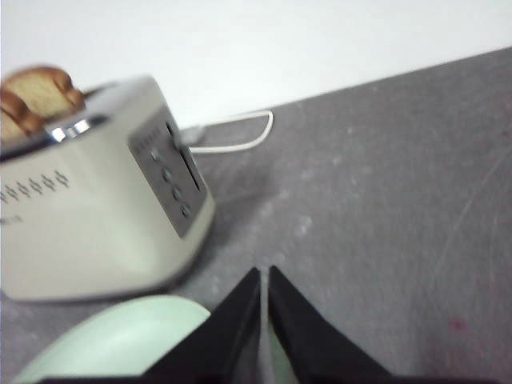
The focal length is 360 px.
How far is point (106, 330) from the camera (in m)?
0.322
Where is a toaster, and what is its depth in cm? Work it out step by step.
Pixel: (109, 206)
Endpoints: (48, 123), (132, 292)
Size in pixels = √((132 - 48)² + (292 - 123)²) = 189 px
Actual size ≈ 17.2 cm
Depth = focal length · actual size / size in pixels = 360 · 17.2 / 189 = 32.8 cm
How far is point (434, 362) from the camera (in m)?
0.225
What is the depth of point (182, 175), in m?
0.366
